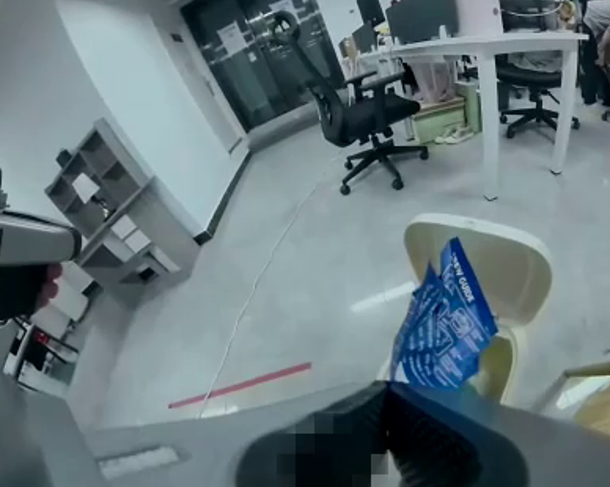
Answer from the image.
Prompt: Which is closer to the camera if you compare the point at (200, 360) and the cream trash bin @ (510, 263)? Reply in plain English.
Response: Comparing the point at (200, 360) with the cream trash bin @ (510, 263), the nearer to the camera is the cream trash bin @ (510, 263).

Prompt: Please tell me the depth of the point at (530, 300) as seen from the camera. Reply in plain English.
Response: The photo places the point at (530, 300) at a depth of 18.8 centimeters.

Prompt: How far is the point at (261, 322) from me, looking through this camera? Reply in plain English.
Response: The point at (261, 322) appears at a camera distance of 116.3 centimeters.

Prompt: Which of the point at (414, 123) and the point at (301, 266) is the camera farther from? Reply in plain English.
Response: Measured from the camera, the farther of the point at (414, 123) and the point at (301, 266) is the point at (414, 123).

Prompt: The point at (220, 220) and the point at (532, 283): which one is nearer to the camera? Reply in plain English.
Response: From the camera's viewpoint, the closer of the point at (220, 220) and the point at (532, 283) is the point at (532, 283).

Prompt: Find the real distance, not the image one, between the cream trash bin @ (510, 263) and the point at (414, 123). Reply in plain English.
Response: Between the cream trash bin @ (510, 263) and the point at (414, 123), the distance is 183.7 centimeters.

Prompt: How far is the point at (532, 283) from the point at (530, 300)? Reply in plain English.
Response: The point at (530, 300) lies at a distance from the point at (532, 283) of about 4.3 centimeters.

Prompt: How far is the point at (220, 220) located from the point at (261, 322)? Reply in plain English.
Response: The point at (220, 220) and the point at (261, 322) are 155.6 centimeters apart.

